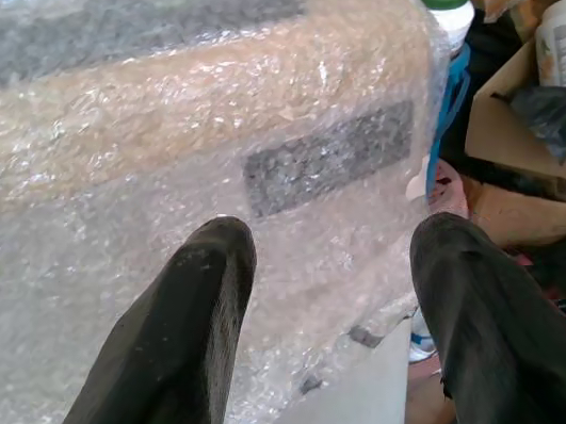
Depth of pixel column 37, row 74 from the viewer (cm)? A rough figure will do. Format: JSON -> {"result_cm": 23}
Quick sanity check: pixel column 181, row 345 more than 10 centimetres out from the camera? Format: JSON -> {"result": false}
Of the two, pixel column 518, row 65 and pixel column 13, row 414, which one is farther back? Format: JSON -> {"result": "pixel column 518, row 65"}
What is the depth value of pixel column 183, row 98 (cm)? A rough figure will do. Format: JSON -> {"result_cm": 24}
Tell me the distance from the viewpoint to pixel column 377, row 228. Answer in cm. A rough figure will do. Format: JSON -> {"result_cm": 34}
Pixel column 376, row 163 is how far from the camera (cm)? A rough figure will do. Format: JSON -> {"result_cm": 31}
